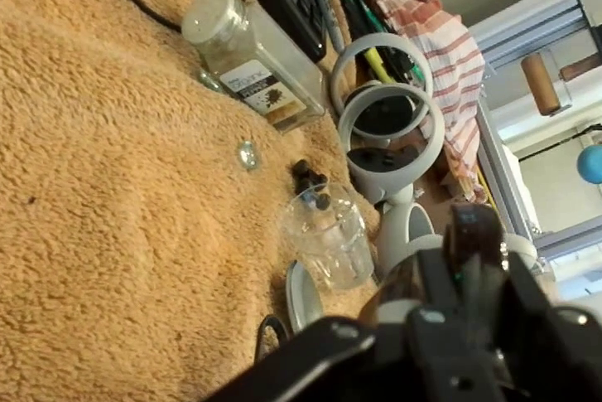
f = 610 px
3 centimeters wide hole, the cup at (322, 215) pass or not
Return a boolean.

false

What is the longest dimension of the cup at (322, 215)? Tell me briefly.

About 7.4 centimeters, I think.

